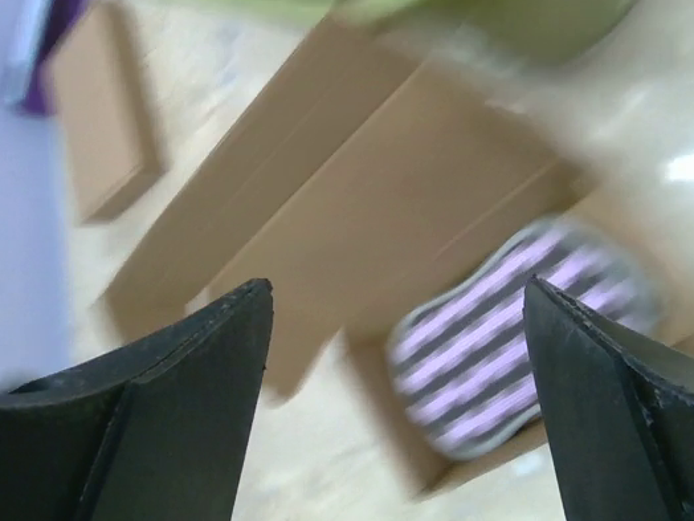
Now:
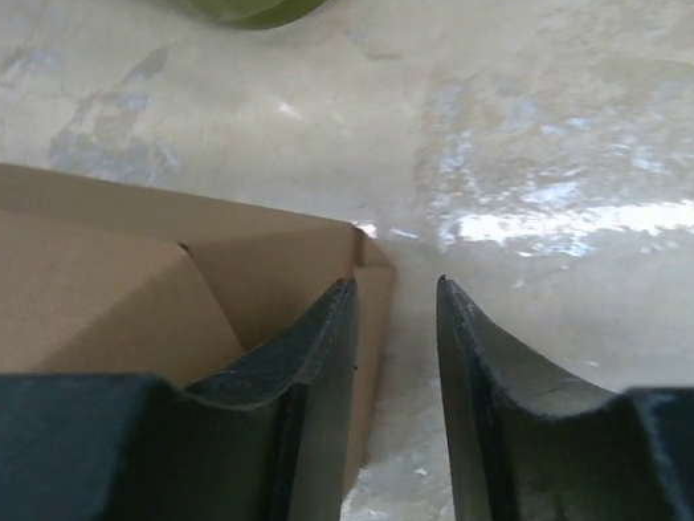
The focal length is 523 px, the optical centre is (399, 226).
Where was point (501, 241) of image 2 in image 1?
out of view
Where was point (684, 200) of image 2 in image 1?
out of view
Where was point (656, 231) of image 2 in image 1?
out of view
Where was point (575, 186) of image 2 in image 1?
out of view
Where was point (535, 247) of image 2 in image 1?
out of view
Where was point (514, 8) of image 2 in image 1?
out of view
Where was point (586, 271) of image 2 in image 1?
out of view
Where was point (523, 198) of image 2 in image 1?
out of view
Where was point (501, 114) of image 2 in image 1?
out of view
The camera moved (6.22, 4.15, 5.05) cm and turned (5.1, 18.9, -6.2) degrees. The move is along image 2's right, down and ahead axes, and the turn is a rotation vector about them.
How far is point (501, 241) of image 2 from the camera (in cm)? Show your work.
Same point in image 1: out of view, so can't triangulate
Estimated depth ≈ 22.2 cm
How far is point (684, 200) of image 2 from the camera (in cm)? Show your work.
Same point in image 1: out of view, so can't triangulate
Estimated depth ≈ 20.6 cm
